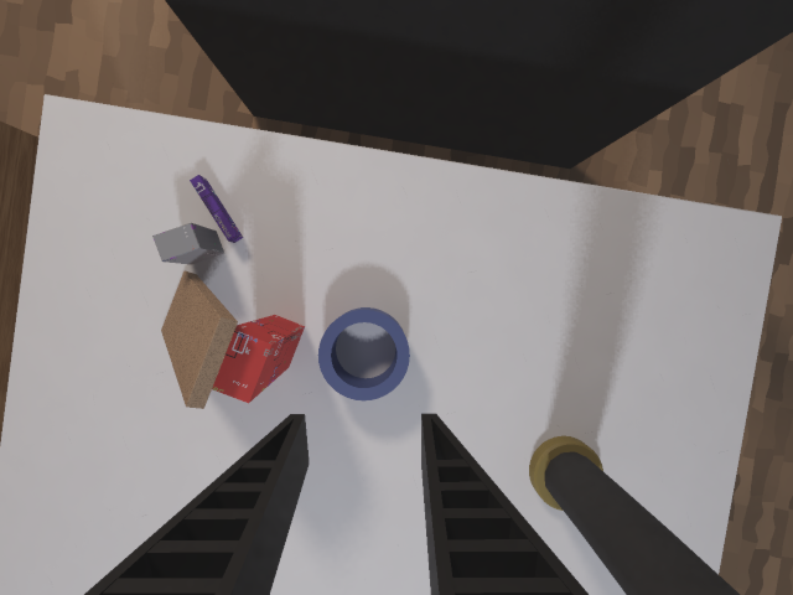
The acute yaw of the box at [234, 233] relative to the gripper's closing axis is 59 degrees.
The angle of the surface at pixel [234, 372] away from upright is 90 degrees.
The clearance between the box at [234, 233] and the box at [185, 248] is 0.011m.
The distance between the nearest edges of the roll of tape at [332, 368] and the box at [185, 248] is 0.160m.
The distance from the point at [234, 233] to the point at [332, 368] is 0.198m.
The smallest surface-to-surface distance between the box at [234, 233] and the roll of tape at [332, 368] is 0.153m.
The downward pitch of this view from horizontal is 87 degrees.
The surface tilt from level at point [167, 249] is 0 degrees.
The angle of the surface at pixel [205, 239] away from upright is 0 degrees.
